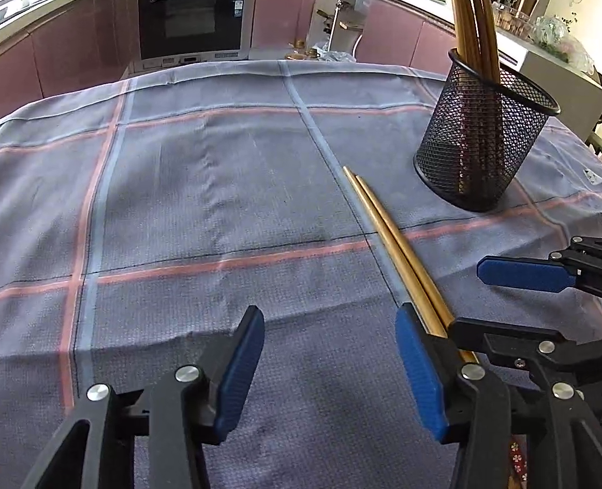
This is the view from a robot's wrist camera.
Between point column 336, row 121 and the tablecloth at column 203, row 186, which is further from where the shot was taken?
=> Point column 336, row 121 lies farther out.
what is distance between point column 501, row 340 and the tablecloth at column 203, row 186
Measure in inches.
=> Best guess: 7.3 inches.
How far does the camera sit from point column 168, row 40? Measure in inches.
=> 71.2 inches, roughly.
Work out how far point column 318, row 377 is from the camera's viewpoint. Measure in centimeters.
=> About 13.1 centimeters.
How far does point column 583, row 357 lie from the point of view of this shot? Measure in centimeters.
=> 7.3 centimeters, roughly.
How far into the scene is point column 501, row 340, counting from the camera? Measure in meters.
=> 0.107 meters from the camera.
